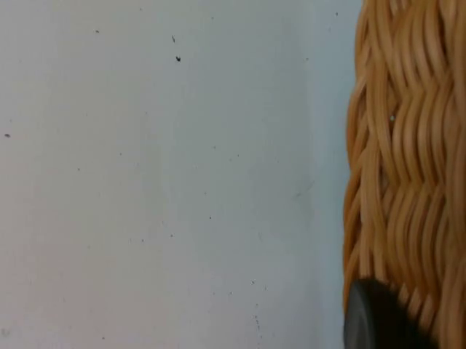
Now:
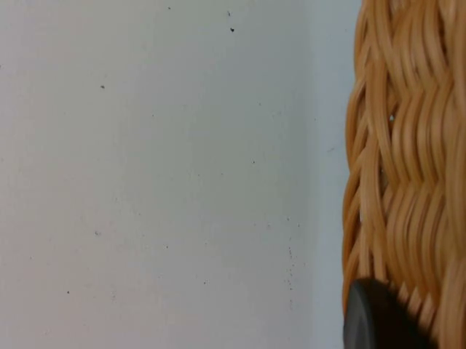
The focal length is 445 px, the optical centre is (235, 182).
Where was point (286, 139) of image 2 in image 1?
[245, 189]
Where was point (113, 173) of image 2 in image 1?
[23, 255]
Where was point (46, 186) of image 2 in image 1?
out of view
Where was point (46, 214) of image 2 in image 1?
out of view
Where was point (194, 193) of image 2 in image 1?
[136, 268]
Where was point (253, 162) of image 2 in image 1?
[208, 221]
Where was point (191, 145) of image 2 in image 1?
[130, 207]
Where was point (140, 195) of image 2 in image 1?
[62, 280]
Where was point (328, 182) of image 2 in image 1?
[295, 236]
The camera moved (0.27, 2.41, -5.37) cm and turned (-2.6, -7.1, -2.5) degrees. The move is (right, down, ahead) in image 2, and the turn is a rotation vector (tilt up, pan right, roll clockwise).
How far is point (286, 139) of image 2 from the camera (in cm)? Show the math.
Same point in image 1: (245, 189)
Lens distortion: small
Corrected for the turn = (245, 189) rotated by (2.6, 7.1, 2.5) degrees = (301, 170)
Shift in y = 170 - 139 = 31 px
Pixels from centre = 170 - 182 = -12 px
Depth = (focal length · move down - pixels from centre · move ahead) / shift = (445 · 2.41 - (-12) · (-5.37)) / 31 = (1072.45 - 64.44) / 31 = 1008.01 / 31 = 32.5 cm
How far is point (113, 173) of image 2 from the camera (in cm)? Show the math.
Same point in image 1: (23, 255)
Lens distortion: small
Corrected for the turn = (23, 255) rotated by (2.6, 7.1, 2.5) degrees = (86, 224)
Shift in y = 224 - 173 = 51 px
Pixels from centre = 224 - 182 = 42 px
Depth = (focal length · move down - pixels from centre · move ahead) / shift = (445 · 2.41 - 42 · (-5.37)) / 51 = (1072.45 - (-225.54)) / 51 = 1297.99 / 51 = 25.5 cm
